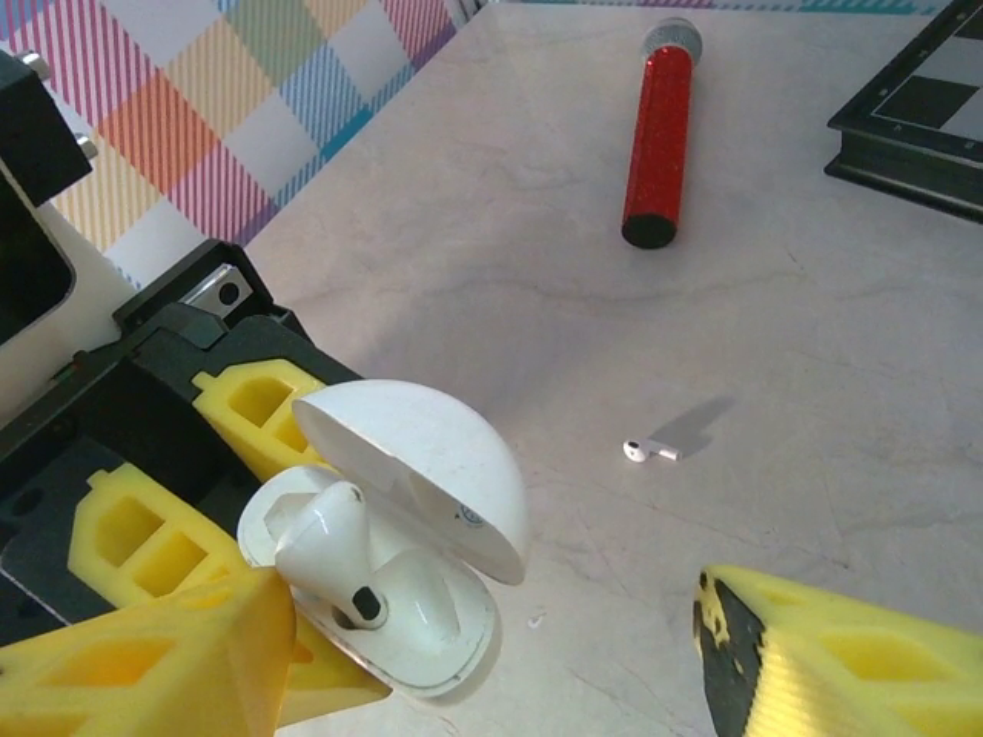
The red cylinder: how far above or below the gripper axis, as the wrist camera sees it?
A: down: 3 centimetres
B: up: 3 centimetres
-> B
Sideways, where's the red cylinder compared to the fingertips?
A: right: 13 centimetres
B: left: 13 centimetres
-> A
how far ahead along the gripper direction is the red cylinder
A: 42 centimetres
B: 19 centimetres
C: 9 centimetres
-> A
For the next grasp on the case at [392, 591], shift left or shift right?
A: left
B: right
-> A
